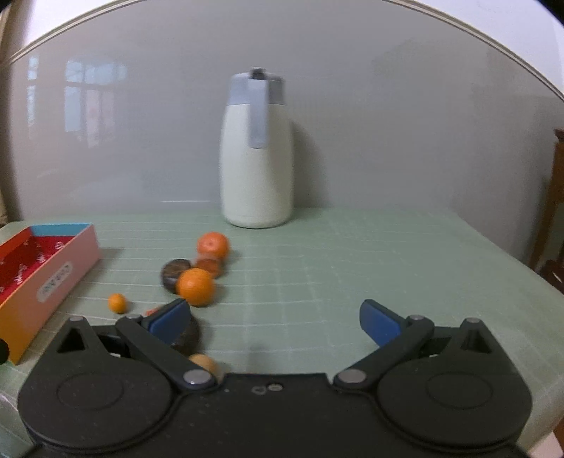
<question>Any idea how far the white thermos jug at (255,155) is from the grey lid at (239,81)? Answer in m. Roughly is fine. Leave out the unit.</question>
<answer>0.12</answer>
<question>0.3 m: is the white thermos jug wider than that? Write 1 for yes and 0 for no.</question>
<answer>0</answer>
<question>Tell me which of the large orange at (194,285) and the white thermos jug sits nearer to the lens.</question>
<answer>large orange</answer>
